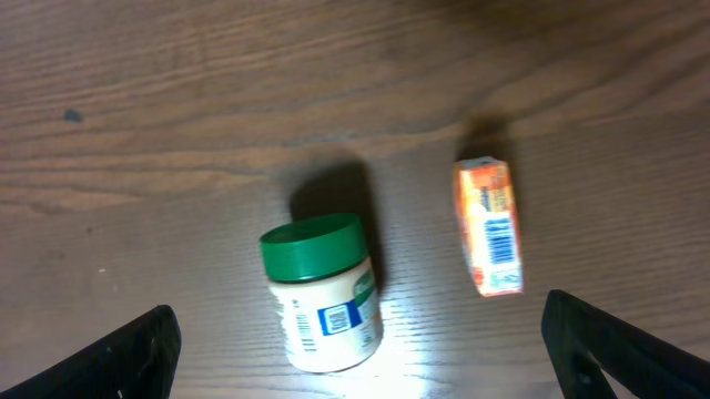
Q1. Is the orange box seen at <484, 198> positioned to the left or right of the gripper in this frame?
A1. Right

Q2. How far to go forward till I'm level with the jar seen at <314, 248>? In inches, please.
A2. 3.9 in

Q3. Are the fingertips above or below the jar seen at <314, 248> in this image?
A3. Below

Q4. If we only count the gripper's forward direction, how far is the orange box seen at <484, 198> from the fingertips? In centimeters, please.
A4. 10.4 cm

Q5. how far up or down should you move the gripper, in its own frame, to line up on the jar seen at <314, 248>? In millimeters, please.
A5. Down by 38 mm

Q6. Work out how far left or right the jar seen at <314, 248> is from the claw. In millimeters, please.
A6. Left by 21 mm

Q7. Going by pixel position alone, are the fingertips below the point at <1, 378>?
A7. No

